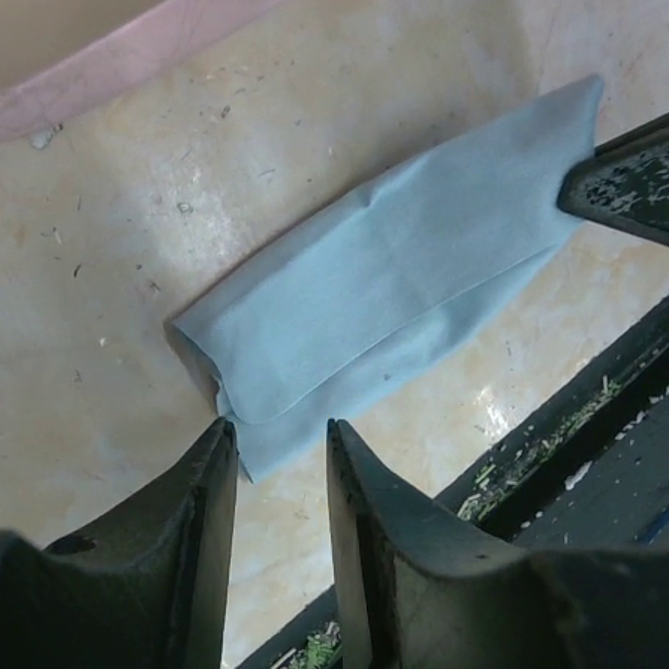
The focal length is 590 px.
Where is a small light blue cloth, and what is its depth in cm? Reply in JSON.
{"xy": [362, 298], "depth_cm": 17.5}
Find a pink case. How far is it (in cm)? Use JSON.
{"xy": [175, 29], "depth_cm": 10.0}
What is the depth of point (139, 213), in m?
0.151
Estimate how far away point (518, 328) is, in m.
0.225
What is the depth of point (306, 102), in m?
0.169
